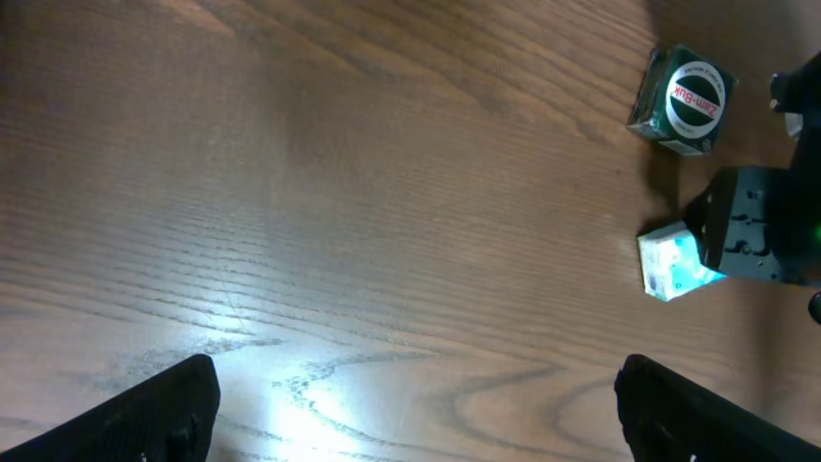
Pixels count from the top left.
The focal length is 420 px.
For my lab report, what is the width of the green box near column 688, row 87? 7cm
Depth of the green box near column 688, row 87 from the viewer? 31cm
